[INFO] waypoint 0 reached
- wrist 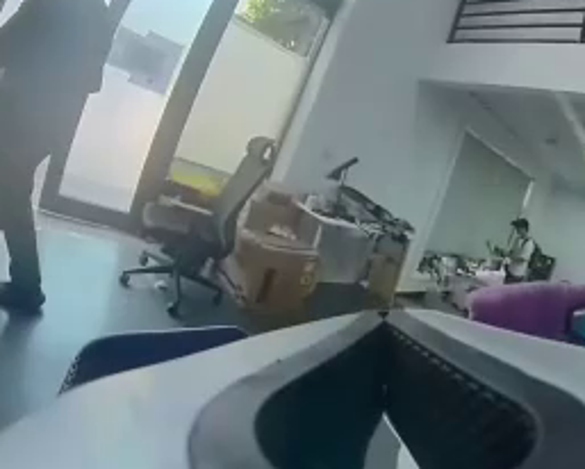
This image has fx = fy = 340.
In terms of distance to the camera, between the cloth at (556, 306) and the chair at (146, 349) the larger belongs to the chair.
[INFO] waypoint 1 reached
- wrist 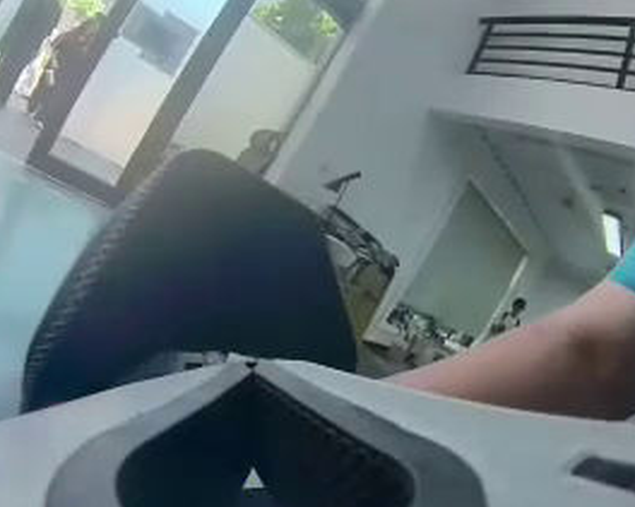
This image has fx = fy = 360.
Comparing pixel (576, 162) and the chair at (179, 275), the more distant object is pixel (576, 162).
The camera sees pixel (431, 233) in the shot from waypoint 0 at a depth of 4.4 metres.
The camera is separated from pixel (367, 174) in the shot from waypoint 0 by 3.4 metres.
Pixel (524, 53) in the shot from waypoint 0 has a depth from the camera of 2.2 metres.
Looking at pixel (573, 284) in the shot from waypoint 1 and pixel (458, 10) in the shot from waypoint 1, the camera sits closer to pixel (458, 10) in the shot from waypoint 1.
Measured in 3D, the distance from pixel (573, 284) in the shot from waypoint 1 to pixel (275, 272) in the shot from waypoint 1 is 7.0 metres.
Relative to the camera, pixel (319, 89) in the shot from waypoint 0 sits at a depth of 2.9 metres.
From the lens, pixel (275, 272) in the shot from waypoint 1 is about 0.4 metres away.
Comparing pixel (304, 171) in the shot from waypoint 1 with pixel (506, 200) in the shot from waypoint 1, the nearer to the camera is pixel (304, 171) in the shot from waypoint 1.
